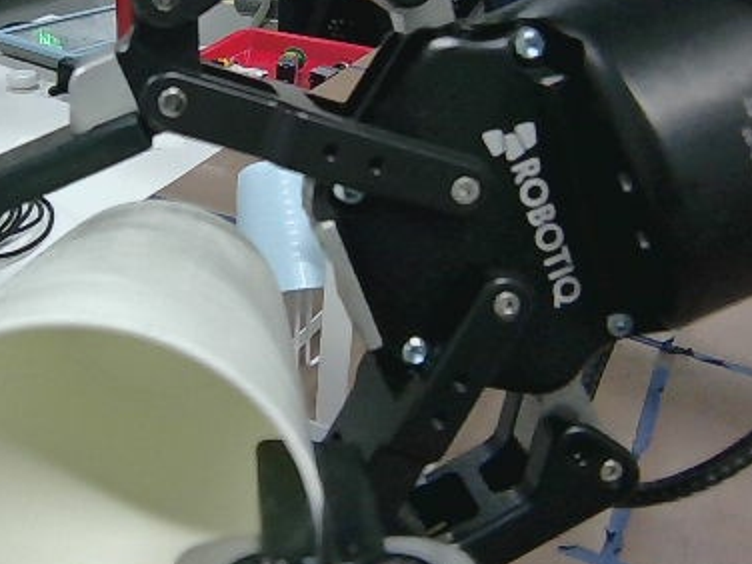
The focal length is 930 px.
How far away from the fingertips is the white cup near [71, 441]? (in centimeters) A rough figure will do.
about 6 centimetres
